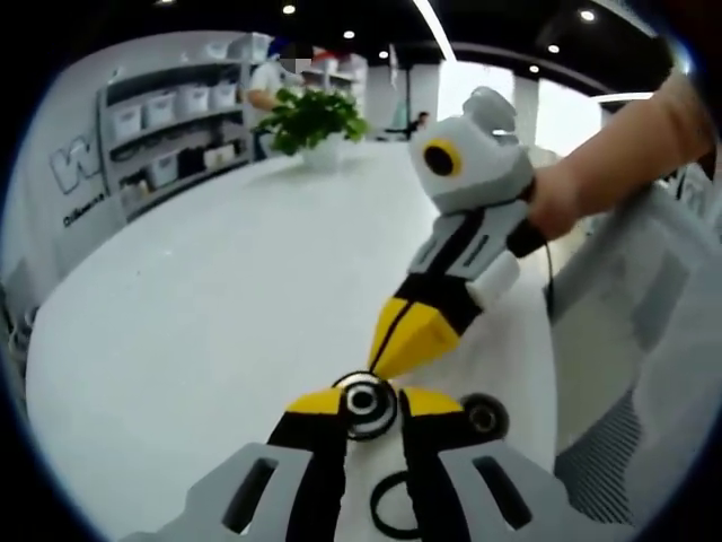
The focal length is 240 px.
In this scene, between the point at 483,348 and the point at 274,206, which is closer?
the point at 483,348

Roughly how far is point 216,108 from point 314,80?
1.680 m

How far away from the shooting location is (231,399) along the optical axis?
0.477 ft

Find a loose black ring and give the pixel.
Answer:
(377,501)

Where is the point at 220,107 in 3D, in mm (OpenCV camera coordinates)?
(-1321, -1511, 1427)

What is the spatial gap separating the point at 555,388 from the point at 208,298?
36.6 cm

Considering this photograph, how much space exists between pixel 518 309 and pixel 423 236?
173 mm

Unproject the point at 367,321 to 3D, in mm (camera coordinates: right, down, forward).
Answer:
(-1, 39, 213)

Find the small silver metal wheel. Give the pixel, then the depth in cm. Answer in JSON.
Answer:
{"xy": [363, 402], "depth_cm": 13.0}

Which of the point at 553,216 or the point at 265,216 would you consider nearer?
the point at 553,216

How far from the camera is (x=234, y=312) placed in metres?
0.221

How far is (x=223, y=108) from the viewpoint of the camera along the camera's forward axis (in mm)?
1411

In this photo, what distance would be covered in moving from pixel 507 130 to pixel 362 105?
15.071ft

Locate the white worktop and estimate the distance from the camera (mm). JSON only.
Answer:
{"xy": [203, 328], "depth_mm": 201}

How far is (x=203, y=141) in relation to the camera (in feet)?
5.583

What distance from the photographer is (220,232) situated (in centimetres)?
38.4

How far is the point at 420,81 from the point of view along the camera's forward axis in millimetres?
3558

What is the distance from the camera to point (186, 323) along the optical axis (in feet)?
0.668

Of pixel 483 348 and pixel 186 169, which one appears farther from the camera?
pixel 186 169

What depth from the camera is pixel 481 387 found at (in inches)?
6.05
